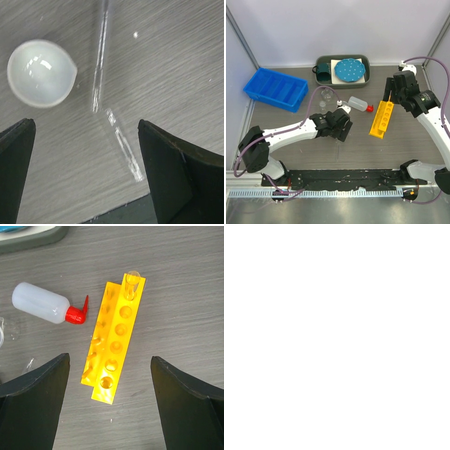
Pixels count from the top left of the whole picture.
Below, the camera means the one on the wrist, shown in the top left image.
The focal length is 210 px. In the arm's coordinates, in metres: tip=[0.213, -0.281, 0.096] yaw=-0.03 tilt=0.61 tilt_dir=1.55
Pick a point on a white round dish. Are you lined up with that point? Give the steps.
White round dish: at (41, 73)
Where the gripper would land if lowered vertically: (86, 95)
Error right in the picture ≈ -0.047 m
Error up in the picture ≈ 0.027 m
Picture right, in the arm's axes = (cos(yaw), sin(yaw)) = (cos(-0.03), sin(-0.03)) = (1.000, -0.030)
Picture up, in the arm's axes = (-sin(yaw), cos(yaw)) = (0.030, 1.000)
Move = error right × picture right + error up × picture up = -0.047 × (1.000, -0.030) + 0.027 × (0.030, 1.000) = (-0.046, 0.028) m
Target = tip + move = (0.213, -0.281) + (-0.046, 0.028) = (0.167, -0.253) m
Length of the move = √((-0.046)² + 0.028²) = 0.054 m
Lined up (within 0.02 m)? 0.054 ≥ 0.02, so no
